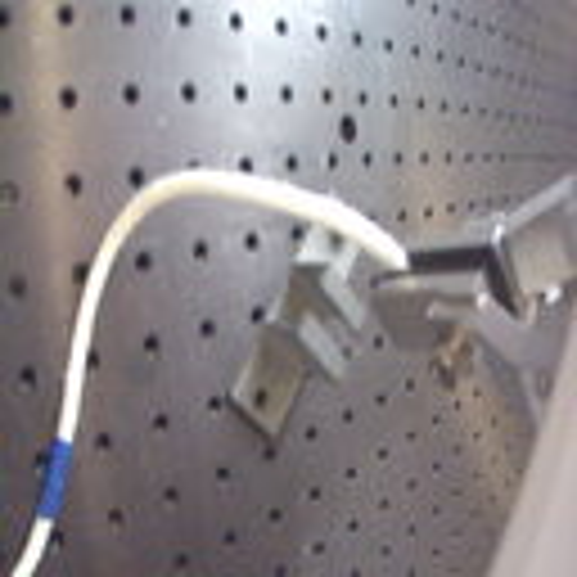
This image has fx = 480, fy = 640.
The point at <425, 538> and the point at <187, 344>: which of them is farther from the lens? The point at <425, 538>
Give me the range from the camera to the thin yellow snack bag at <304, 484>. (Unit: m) Not in view
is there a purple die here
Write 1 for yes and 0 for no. 0
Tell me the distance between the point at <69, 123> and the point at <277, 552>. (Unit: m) Roughly 0.174 m
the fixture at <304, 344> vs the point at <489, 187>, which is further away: The point at <489, 187>
